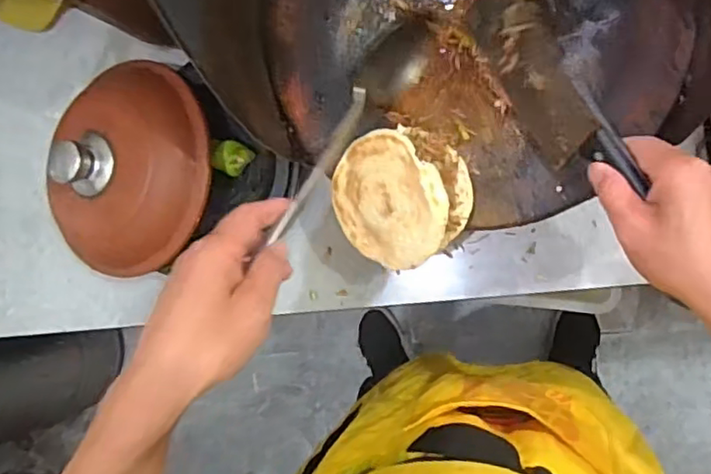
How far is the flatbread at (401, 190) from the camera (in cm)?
49.5
